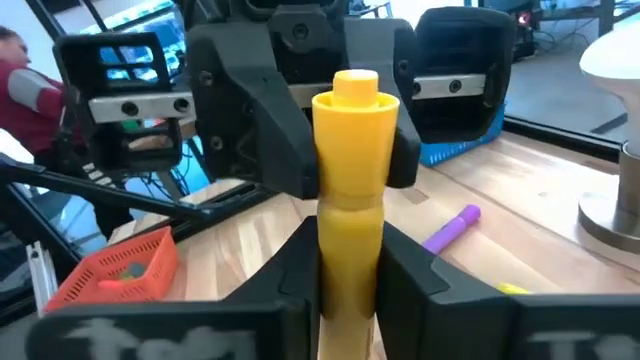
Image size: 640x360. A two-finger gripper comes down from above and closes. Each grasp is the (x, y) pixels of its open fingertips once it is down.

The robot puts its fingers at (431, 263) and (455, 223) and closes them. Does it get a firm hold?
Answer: No

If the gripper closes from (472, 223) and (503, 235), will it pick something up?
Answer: No

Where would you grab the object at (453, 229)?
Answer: [[431, 254], [482, 211]]

